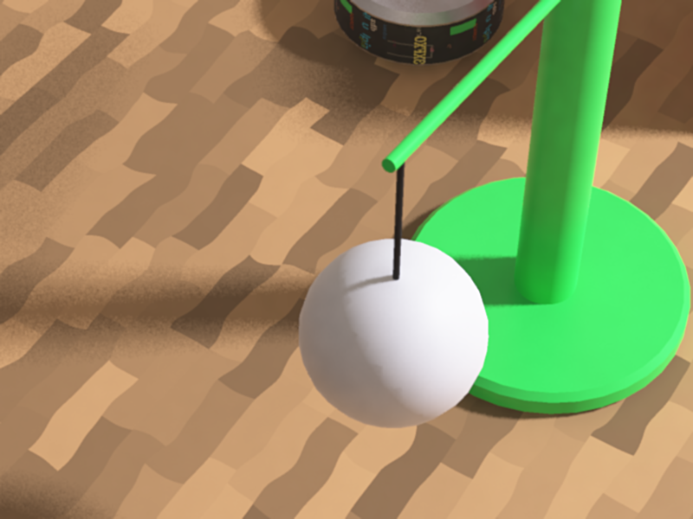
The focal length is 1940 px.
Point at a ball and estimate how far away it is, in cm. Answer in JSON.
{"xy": [392, 334], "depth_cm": 64.9}
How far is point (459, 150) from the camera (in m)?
0.912
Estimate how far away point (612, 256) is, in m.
0.854
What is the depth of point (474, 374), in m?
0.671
